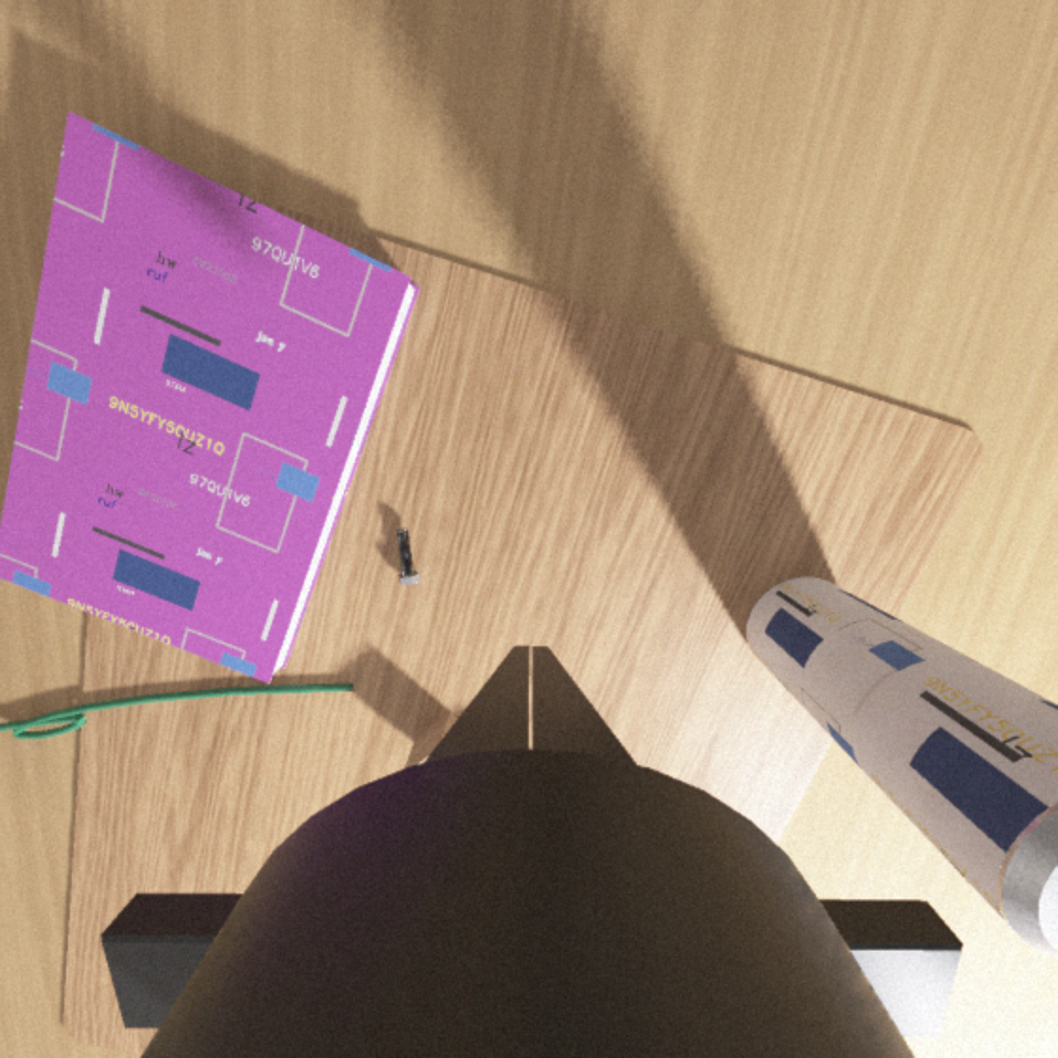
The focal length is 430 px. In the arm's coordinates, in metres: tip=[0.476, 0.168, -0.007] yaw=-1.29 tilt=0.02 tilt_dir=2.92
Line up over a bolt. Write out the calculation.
Bolt: at (407, 560)
Going straight down, the gripper lands at: (533, 568)
Error right in the picture ~ -0.062 m
Error up in the picture ~ 0.006 m
Picture right, in the arm's axes = (cos(yaw), sin(yaw)) = (cos(-1.29), sin(-1.29)) = (0.277, -0.961)
Picture up, in the arm's axes = (-sin(yaw), cos(yaw)) = (0.961, 0.277)
Move = error right * picture right + error up * picture up = -0.062 * (0.277, -0.961) + 0.006 * (0.961, 0.277) = (-0.011, 0.061) m
Target = tip + move = (0.476, 0.168) + (-0.011, 0.061) = (0.465, 0.229) m
Distance to move = sqrt((-0.011)**2 + 0.061**2) = 0.062 m
Lined up before the move (within 0.02 m)? 0.062 >= 0.02, so no
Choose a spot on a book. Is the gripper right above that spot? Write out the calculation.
Book: at (191, 405)
Going straight down, the gripper lands at: (533, 568)
Error right in the picture ~ -0.150 m
Error up in the picture ~ 0.080 m
Picture right, in the arm's axes = (cos(yaw), sin(yaw)) = (cos(-1.29), sin(-1.29)) = (0.277, -0.961)
Picture up, in the arm's axes = (-sin(yaw), cos(yaw)) = (0.961, 0.277)
Move = error right * picture right + error up * picture up = -0.150 * (0.277, -0.961) + 0.080 * (0.961, 0.277) = (0.035, 0.166) m
Target = tip + move = (0.476, 0.168) + (0.035, 0.166) = (0.511, 0.334) m
Distance to move = sqrt(0.035**2 + 0.166**2) = 0.170 m
Lined up (within 0.02 m)? 0.170 >= 0.02, so no
